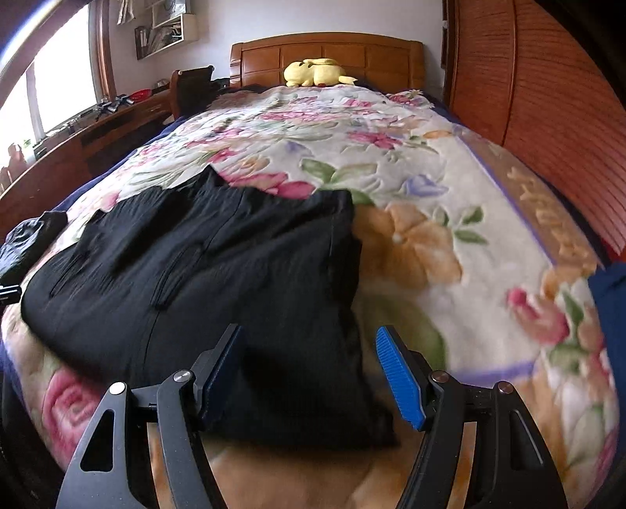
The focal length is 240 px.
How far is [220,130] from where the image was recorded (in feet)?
2.569

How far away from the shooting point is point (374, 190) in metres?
0.408

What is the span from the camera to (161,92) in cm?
118.6

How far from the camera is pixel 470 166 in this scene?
0.424 meters

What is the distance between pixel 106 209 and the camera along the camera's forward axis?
1.453 ft

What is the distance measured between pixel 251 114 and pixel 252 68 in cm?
87.8

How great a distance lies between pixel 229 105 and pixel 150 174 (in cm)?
90.8

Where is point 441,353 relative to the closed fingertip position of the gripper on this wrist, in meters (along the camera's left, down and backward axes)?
(-0.122, 0.047, -0.067)

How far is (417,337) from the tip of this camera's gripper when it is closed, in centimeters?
13.5

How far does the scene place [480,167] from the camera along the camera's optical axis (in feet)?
1.358

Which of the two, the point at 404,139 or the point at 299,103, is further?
the point at 299,103

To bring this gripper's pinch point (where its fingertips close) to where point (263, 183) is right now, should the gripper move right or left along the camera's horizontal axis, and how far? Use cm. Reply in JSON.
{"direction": "left", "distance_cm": 9.1}

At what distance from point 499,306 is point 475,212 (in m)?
0.199

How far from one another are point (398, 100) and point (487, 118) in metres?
0.615

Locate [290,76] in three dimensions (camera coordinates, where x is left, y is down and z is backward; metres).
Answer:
(0.130, -1.189, -1.179)

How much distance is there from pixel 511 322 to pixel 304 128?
2.441 ft

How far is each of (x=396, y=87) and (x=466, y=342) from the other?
175.1 cm

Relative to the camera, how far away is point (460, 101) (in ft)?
2.866

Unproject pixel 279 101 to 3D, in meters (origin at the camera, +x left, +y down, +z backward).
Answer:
(0.171, -0.884, -1.090)

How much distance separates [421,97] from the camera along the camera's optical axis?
3.580ft

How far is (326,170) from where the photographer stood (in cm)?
46.5

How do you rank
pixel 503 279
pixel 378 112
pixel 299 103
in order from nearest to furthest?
pixel 503 279 < pixel 378 112 < pixel 299 103

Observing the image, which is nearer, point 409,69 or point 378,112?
point 378,112

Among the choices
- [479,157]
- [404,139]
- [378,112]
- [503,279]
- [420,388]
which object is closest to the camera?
[420,388]

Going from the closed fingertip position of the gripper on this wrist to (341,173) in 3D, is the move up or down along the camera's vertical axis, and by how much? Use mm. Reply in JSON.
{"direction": "up", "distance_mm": 220}

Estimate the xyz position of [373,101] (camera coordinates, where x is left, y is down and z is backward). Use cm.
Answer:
(-31.5, -84.1, -101.1)

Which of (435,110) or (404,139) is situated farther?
(435,110)
